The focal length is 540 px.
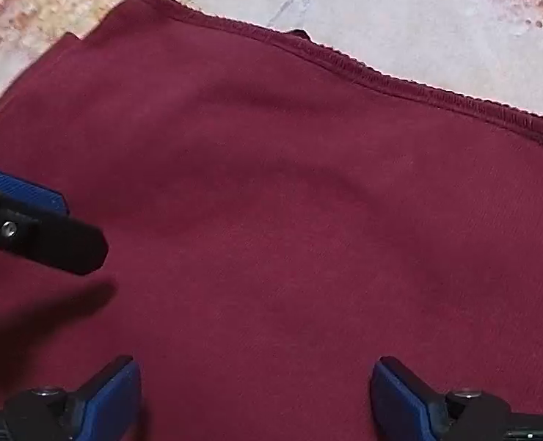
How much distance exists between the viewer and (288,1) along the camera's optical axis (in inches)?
12.49

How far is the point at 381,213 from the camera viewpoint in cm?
19.7

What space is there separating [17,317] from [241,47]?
0.573ft

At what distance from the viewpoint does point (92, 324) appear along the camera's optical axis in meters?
0.198

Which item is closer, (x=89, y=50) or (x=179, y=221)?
(x=179, y=221)

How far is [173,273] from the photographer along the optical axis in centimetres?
20.8

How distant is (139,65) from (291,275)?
15.9cm

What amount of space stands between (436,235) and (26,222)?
0.457 feet

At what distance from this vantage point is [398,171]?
0.699 feet

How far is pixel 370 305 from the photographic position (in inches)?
7.08

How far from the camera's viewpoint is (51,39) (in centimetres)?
33.4

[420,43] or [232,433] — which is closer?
[232,433]

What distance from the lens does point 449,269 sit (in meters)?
0.177

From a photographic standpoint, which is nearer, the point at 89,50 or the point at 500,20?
the point at 500,20

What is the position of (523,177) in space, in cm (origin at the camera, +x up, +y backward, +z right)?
(1.8, -20.4, 10.2)

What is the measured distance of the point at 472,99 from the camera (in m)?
0.230

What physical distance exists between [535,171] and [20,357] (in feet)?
0.726

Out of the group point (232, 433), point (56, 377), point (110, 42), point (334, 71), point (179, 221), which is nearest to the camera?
point (232, 433)

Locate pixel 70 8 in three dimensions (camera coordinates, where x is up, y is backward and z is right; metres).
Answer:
(0.152, -0.350, -0.142)

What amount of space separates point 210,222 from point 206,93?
77mm

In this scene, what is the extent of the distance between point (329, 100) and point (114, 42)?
0.142 metres

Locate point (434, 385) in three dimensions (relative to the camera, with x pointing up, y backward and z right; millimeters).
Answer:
(-50, -157, 50)

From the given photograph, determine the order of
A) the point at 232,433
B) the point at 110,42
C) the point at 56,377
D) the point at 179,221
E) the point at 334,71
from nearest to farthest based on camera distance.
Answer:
the point at 232,433 < the point at 56,377 < the point at 179,221 < the point at 334,71 < the point at 110,42
